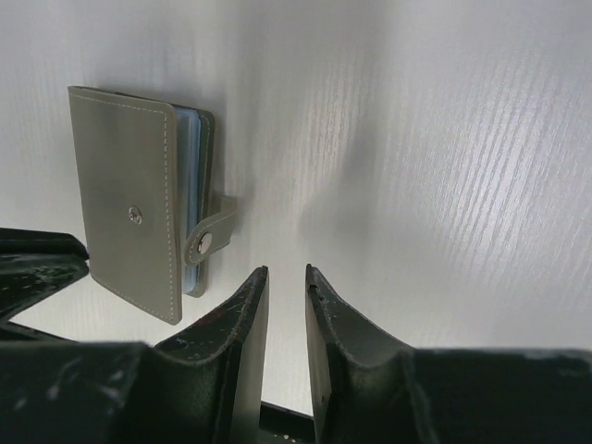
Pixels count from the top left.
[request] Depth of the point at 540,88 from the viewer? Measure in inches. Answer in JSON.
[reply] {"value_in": 5.2}
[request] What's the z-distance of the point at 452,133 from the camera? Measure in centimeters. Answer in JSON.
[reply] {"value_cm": 14.6}
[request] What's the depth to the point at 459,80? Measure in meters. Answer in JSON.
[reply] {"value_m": 0.139}
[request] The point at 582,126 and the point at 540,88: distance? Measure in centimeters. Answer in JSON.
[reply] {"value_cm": 2.1}
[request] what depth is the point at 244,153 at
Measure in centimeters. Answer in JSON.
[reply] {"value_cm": 17.4}
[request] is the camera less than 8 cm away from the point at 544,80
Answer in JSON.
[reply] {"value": false}
